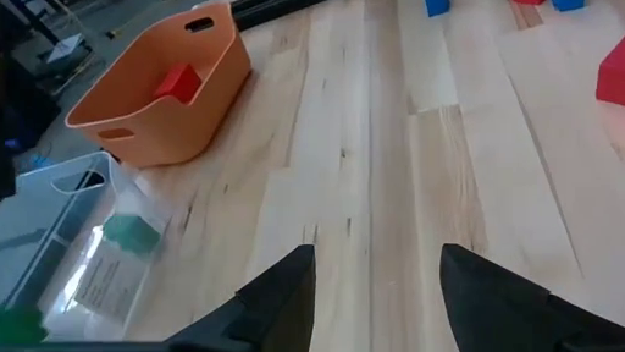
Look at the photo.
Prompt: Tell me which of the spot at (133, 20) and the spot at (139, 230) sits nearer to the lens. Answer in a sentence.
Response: Pretty sure it's the spot at (139, 230).

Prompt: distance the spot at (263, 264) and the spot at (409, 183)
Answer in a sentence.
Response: The distance is about 12.7 cm.

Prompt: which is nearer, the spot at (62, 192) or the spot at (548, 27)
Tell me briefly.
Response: Looks like the spot at (548, 27).

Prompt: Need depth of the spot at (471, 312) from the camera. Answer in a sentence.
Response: It's about 8.2 cm away.

